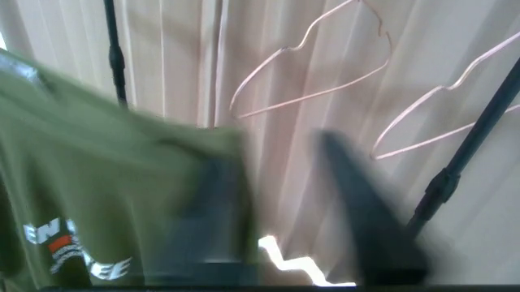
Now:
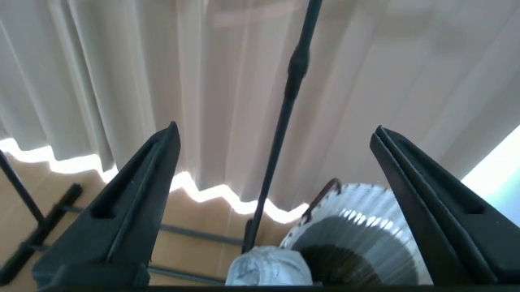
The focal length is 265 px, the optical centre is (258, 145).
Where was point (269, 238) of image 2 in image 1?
out of view
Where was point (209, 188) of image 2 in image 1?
[293, 259]
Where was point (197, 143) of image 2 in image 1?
[292, 211]
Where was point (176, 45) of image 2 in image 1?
[296, 122]
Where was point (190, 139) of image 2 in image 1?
[286, 206]
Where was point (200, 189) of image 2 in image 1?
[284, 258]
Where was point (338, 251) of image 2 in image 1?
out of view
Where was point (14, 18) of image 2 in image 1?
[176, 85]
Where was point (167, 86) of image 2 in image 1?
[278, 155]
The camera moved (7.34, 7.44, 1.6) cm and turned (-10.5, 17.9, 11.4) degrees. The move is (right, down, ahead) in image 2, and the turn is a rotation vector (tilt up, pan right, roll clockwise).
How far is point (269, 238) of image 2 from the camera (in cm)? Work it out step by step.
In image 1: out of view, so can't triangulate
Estimated depth ≈ 99.3 cm
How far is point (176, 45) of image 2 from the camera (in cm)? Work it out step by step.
In image 1: (296, 122)
Lens distortion: small
With the camera's turn undone = (296, 122) rotated by (10.5, -17.9, -11.4) degrees = (202, 72)
Shift in y = 72 - 45 = 27 px
Pixels from centre = 72 - 145 = -73 px
Depth = (focal length · move down - pixels from centre · move ahead) / shift = (265 · 7.44 - (-73) · 1.6) / 27 = (1971.6 - (-116.8)) / 27 = 2088.4 / 27 = 77.3 cm
